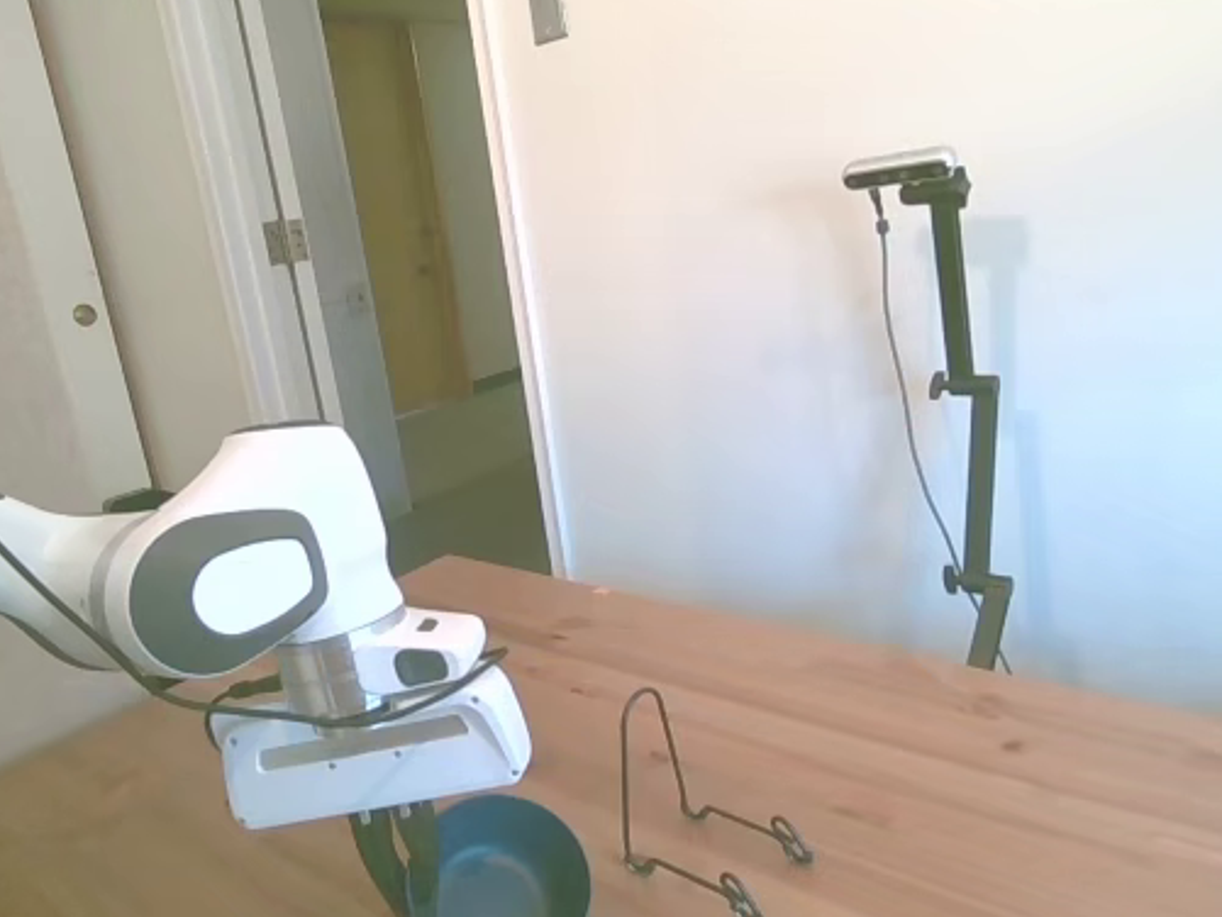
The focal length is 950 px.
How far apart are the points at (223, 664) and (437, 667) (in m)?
0.126
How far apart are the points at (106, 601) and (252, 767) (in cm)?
17.4
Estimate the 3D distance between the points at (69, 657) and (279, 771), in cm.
14.7
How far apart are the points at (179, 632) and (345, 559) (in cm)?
10.9
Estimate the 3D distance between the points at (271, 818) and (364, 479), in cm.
23.4
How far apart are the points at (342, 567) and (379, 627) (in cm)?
4.5
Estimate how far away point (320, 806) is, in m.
0.619
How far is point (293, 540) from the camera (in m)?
0.537
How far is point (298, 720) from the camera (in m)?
0.611
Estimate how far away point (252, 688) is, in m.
0.626
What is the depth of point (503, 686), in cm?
61.2
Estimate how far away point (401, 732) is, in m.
0.608
